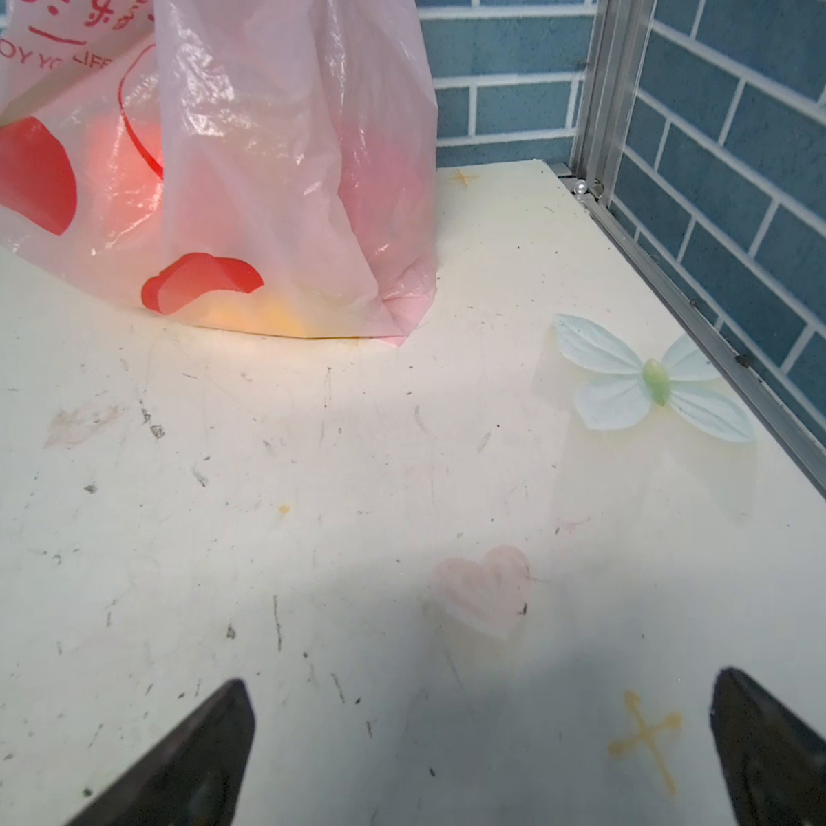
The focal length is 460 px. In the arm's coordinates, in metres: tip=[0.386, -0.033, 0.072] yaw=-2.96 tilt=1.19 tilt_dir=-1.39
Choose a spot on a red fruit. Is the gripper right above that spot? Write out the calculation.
Red fruit: at (18, 162)
Going straight down, the gripper lands at: (466, 753)
Offset right in the image ~ -0.193 m
Offset up in the image ~ 0.186 m
Image right, in the arm's axes = (cos(yaw), sin(yaw)) = (cos(-2.96), sin(-2.96)) = (-0.984, -0.181)
Image up, in the arm's axes = (-sin(yaw), cos(yaw)) = (0.181, -0.984)
Move = offset right * image right + offset up * image up = -0.193 * (-0.984, -0.181) + 0.186 * (0.181, -0.984) = (0.224, -0.148) m
Goal = tip + move = (0.386, -0.033) + (0.224, -0.148) = (0.610, -0.181) m
Distance to move = sqrt(0.224**2 + (-0.148)**2) = 0.268 m
Lined up (within 0.02 m)? 0.268 >= 0.02, so no
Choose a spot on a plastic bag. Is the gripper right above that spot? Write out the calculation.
Plastic bag: at (197, 156)
Going straight down, the gripper lands at: (466, 753)
Offset right in the image ~ -0.104 m
Offset up in the image ~ 0.164 m
Image right, in the arm's axes = (cos(yaw), sin(yaw)) = (cos(-2.96), sin(-2.96)) = (-0.984, -0.181)
Image up, in the arm's axes = (-sin(yaw), cos(yaw)) = (0.181, -0.984)
Move = offset right * image right + offset up * image up = -0.104 * (-0.984, -0.181) + 0.164 * (0.181, -0.984) = (0.132, -0.143) m
Goal = tip + move = (0.386, -0.033) + (0.132, -0.143) = (0.518, -0.176) m
Distance to move = sqrt(0.132**2 + (-0.143)**2) = 0.195 m
Lined up (within 0.02 m)? 0.195 >= 0.02, so no
